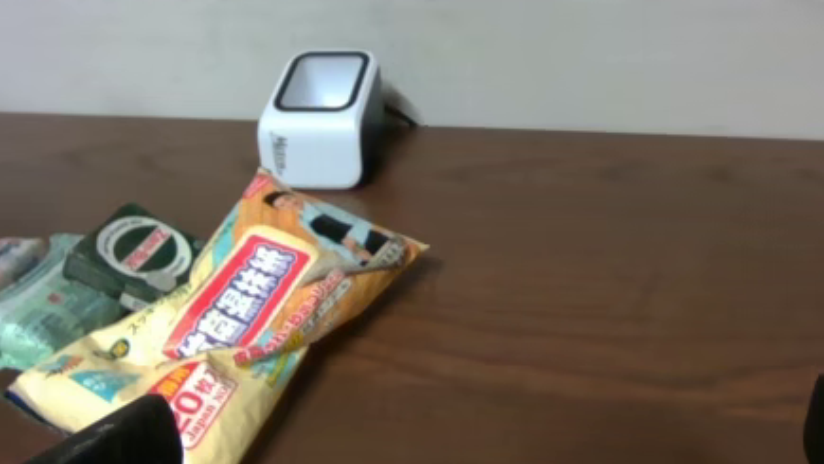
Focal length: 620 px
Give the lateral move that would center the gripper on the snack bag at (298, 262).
left: 0.10 metres

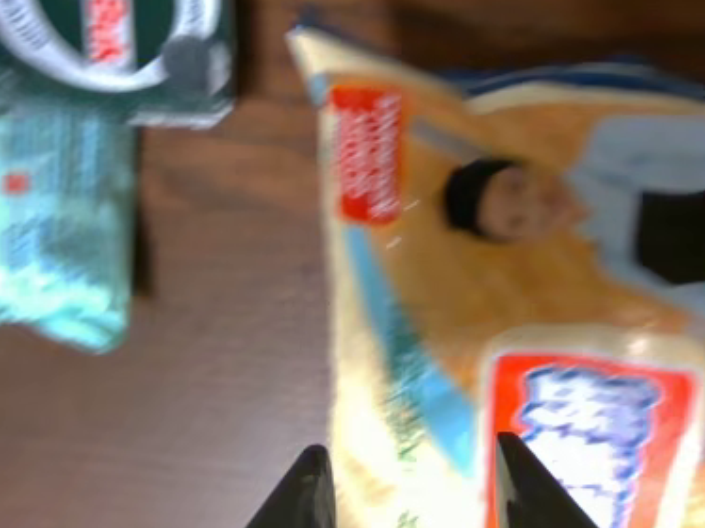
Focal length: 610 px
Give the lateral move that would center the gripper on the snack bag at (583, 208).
right: 0.04 metres

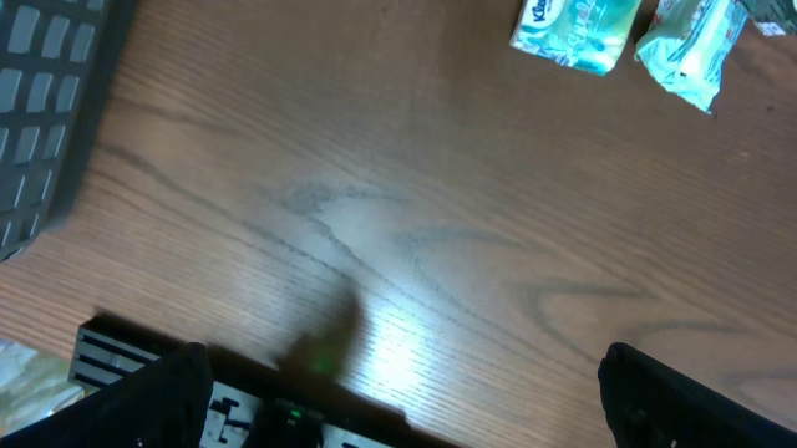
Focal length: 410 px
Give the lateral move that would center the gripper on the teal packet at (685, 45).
right: 0.18 metres

